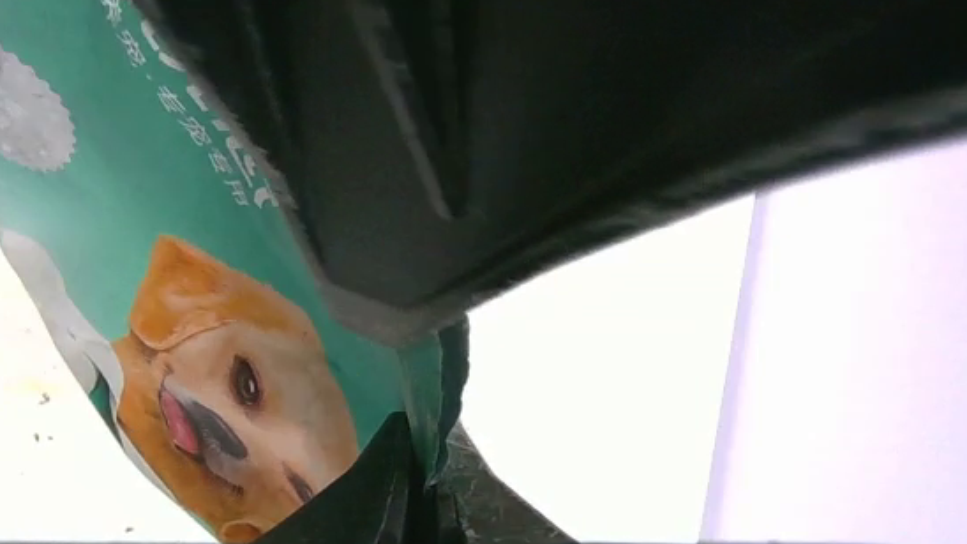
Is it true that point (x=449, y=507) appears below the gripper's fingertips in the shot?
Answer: Yes.
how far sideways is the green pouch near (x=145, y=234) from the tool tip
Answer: Left: 74 millimeters.
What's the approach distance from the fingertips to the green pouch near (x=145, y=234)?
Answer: 58 millimeters.
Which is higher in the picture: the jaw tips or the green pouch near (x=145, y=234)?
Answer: The green pouch near (x=145, y=234).
